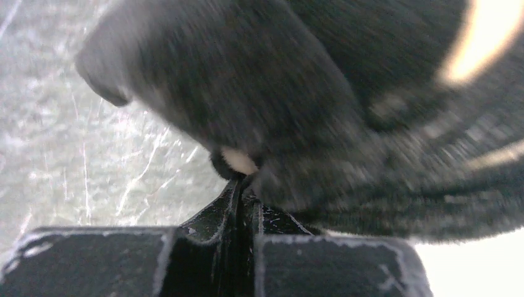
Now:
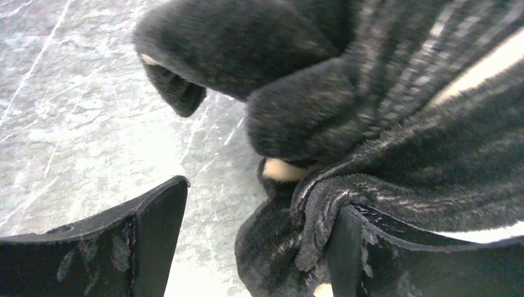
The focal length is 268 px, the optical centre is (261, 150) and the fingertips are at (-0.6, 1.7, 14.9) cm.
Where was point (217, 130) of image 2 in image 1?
[180, 146]
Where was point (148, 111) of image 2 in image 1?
[109, 122]
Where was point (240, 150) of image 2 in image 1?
[202, 167]
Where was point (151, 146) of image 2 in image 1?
[110, 159]
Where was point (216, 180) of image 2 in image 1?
[176, 197]
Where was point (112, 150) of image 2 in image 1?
[69, 162]
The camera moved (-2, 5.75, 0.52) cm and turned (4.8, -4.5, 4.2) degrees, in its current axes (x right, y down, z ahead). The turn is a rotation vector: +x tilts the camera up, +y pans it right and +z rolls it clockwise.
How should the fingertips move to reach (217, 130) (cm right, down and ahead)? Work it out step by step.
Match in image 1: (180, 146)
Lens distortion: small
With the camera's turn undone = (180, 146) rotated by (-4.8, 4.5, -4.2) degrees = (203, 173)
Parallax in y = 173 - 130 = 43 px
Pixels from centre = 173 - 150 = 23 px
Depth = (focal length * move down - pixels from centre * move ahead) / parallax = (268 * 5.75 - 23 * 0.52) / 43 = (1541 - 11.96) / 43 = 1529.04 / 43 = 35.6 cm
Right of the camera = (x - centre x) * depth / focal length = (217 - 261) * 35.6 / 268 = -5.8 cm
Down from the camera = (y - centre y) * depth / focal length = (130 - 150) * 35.6 / 268 = -2.7 cm
Offset = (right, down, depth) - fingertips = (-5.8, -2.7, 35.6) - (-0.6, 1.7, 14.9) = (-5.2, -4.4, 20.7) cm
Would closing now pinch that exact spot? no
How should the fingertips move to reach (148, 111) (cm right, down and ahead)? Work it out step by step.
Match in image 1: (109, 122)
Lens distortion: small
With the camera's turn undone = (109, 122) rotated by (-4.8, 4.5, -4.2) degrees = (135, 155)
Parallax in y = 155 - 111 = 44 px
Pixels from centre = 155 - 150 = 5 px
Depth = (focal length * move down - pixels from centre * move ahead) / parallax = (268 * 5.75 - 5 * 0.52) / 44 = (1541 - 2.6) / 44 = 1538.4 / 44 = 35.0 cm
Right of the camera = (x - centre x) * depth / focal length = (148 - 261) * 35.0 / 268 = -14.8 cm
Down from the camera = (y - centre y) * depth / focal length = (111 - 150) * 35.0 / 268 = -5.1 cm
Offset = (right, down, depth) - fingertips = (-14.8, -5.1, 35.0) - (-0.6, 1.7, 14.9) = (-14.2, -6.8, 20.1) cm
Would closing now pinch that exact spot? no
